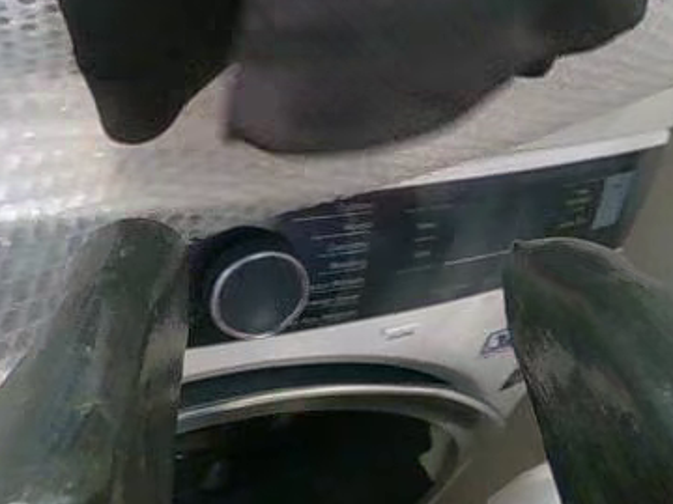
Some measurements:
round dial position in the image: (x=257, y=292)
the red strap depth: Not found.
